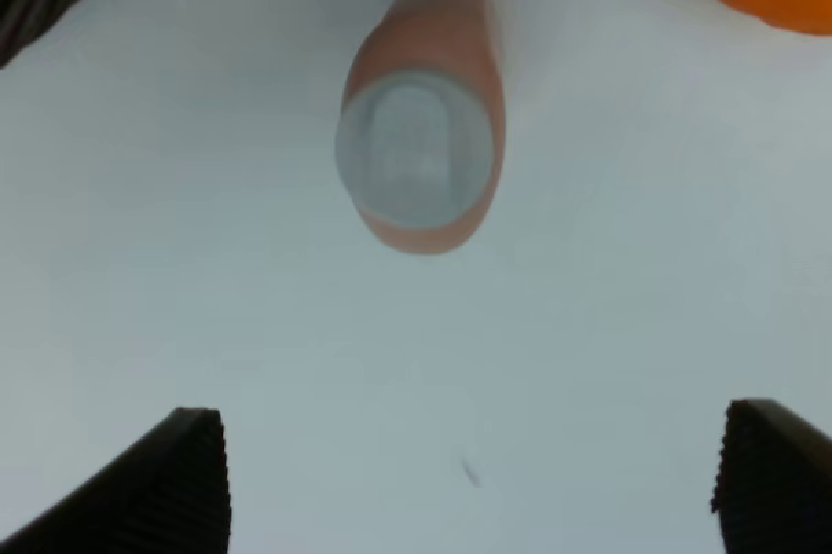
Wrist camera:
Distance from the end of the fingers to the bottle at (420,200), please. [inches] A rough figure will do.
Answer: 3 inches.
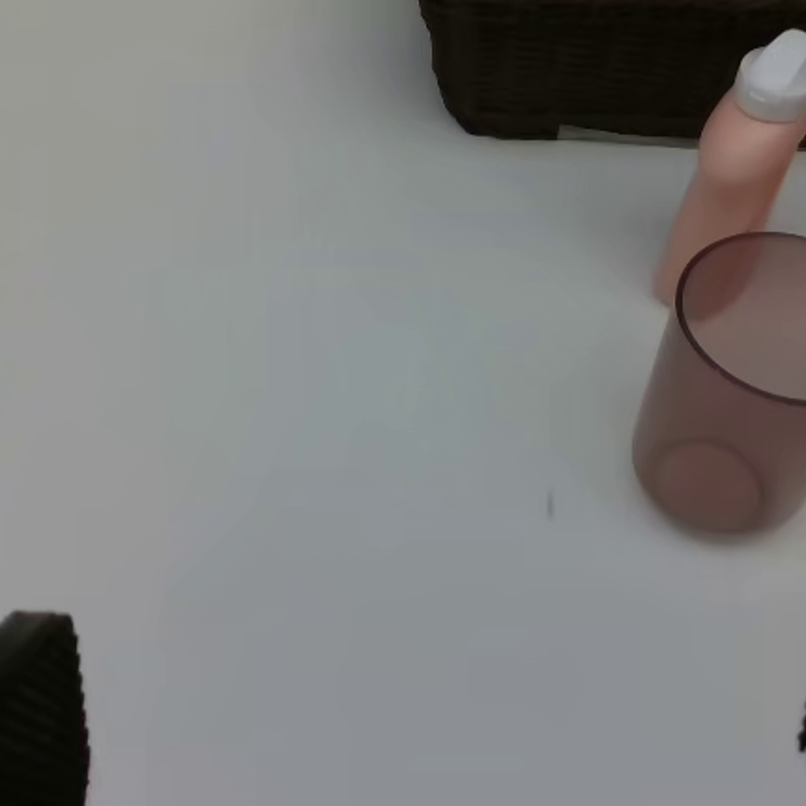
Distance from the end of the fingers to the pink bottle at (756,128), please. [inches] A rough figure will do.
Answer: 13 inches.
